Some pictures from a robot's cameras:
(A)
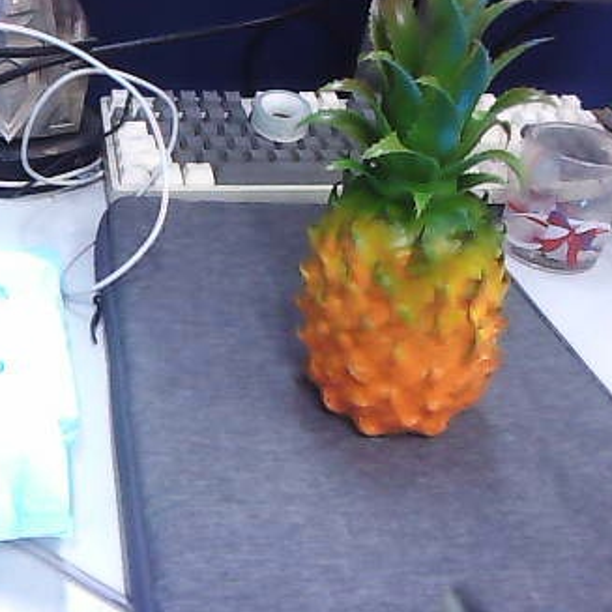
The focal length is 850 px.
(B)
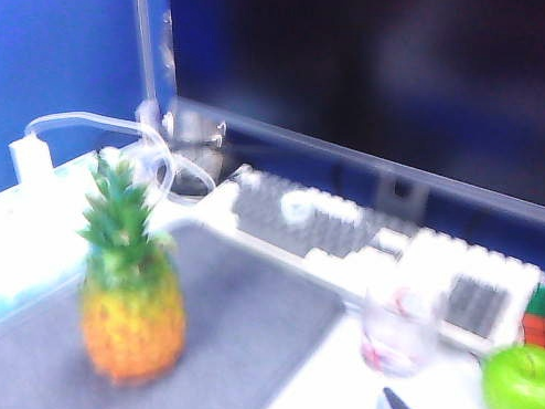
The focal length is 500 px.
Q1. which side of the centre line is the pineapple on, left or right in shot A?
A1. right

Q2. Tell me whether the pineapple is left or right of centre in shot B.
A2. left

